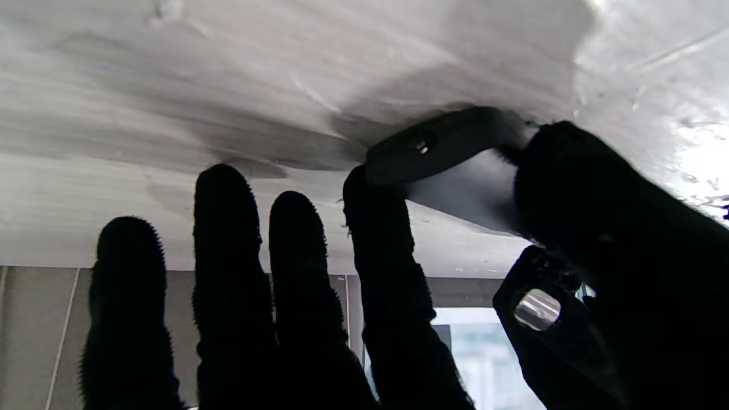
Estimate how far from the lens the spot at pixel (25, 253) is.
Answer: 9.8 in.
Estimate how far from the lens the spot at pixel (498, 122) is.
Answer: 3.0 in.
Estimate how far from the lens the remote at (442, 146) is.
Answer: 3.0 in.
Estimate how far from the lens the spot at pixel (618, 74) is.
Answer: 3.0 in.
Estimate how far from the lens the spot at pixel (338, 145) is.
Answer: 3.9 in.
